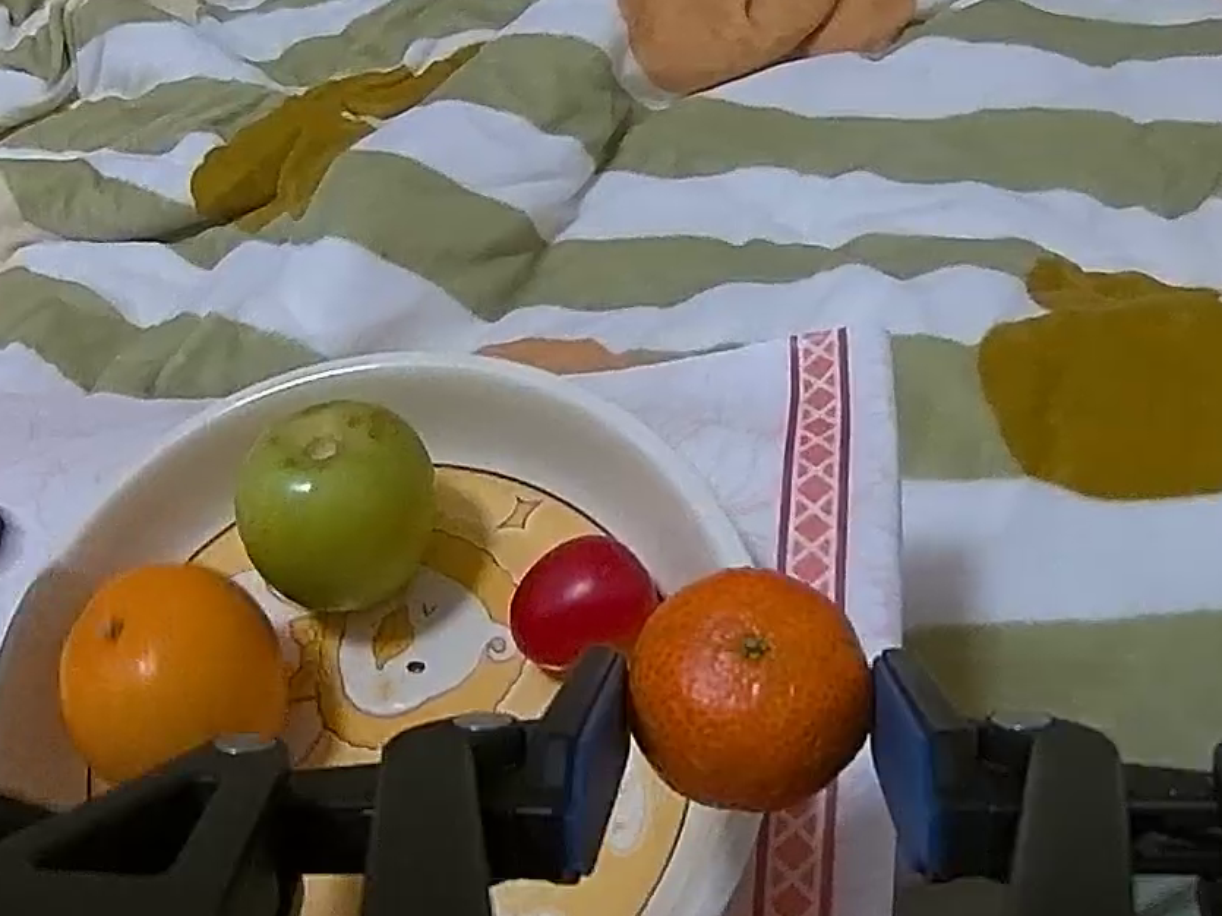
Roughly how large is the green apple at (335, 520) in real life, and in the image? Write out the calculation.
Real size ≈ 5.1 cm
Edges: (335, 401), (335, 609)
Size in pixels = 609 − 401 = 208 px
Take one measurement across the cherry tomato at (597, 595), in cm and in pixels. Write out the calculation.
Real size ≈ 3.6 cm
Edges: (509, 623), (652, 579)
Size in pixels = √((652 − 509)² + (623 − 579)²) = 150 px
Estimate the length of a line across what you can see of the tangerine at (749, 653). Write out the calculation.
Real size ≈ 3.1 cm
Edges: (749, 569), (749, 809)
Size in pixels = 809 − 569 = 240 px
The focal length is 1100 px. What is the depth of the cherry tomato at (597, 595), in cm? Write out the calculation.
Depth = focal length × real size / size in pixels = 1100 × 3.6 / 150 = 26.4 cm
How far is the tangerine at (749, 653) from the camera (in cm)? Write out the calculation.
Depth = focal length × real size / size in pixels = 1100 × 3.1 / 240 = 14.2 cm
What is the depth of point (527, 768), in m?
0.10
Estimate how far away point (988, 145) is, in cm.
66.3
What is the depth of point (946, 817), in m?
0.10
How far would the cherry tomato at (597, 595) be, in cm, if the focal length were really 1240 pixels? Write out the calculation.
Depth = focal length × real size / size in pixels = 1240 × 3.6 / 150 = 29.8 cm
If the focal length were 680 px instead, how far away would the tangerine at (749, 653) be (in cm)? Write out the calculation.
Depth = focal length × real size / size in pixels = 680 × 3.1 / 240 = 8.8 cm
